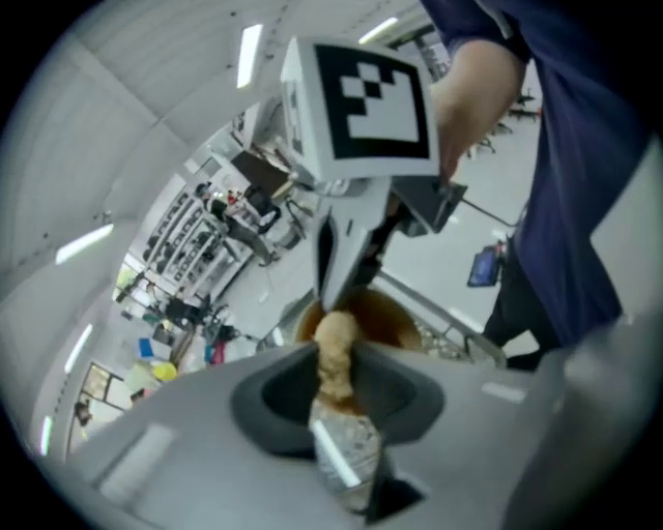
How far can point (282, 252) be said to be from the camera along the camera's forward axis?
2.486 meters

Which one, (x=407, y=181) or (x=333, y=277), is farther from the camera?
(x=333, y=277)

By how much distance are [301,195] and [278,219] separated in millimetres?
679

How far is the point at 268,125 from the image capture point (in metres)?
3.478

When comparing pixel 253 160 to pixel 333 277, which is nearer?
pixel 333 277

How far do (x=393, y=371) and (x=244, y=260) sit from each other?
11.606 ft

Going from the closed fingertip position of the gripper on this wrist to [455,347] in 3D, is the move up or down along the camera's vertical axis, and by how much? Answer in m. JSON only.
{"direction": "down", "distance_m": 0.132}

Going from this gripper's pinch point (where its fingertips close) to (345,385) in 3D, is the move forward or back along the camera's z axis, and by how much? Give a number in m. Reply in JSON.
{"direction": "back", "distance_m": 0.030}

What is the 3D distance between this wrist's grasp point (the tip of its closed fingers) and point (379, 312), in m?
0.060

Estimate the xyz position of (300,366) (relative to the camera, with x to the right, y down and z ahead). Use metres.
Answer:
(-0.015, 0.047, 0.065)

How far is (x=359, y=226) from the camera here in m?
0.103

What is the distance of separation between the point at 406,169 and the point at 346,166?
36 millimetres

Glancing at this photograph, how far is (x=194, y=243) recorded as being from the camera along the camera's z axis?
2.497 m

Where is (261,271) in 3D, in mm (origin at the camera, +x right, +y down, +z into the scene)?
(-1221, 107, 2519)

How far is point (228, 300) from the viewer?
2678 millimetres

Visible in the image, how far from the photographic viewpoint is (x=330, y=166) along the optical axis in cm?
6.5

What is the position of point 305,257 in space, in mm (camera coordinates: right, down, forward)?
(-374, -109, 2042)

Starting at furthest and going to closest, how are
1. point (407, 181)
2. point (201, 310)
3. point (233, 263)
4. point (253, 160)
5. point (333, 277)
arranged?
point (253, 160) > point (233, 263) > point (201, 310) > point (333, 277) > point (407, 181)

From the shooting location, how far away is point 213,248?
2.790 meters

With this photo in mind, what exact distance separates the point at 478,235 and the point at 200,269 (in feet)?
14.468

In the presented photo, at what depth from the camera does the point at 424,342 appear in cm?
32.4

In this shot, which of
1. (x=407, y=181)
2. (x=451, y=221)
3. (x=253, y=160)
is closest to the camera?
(x=407, y=181)

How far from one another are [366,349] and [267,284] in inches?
91.61

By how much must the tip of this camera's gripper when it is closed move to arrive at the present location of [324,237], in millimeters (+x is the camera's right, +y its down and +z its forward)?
(-16, -80, 39)

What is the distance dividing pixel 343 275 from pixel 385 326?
7.4cm

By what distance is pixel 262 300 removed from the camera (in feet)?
6.598
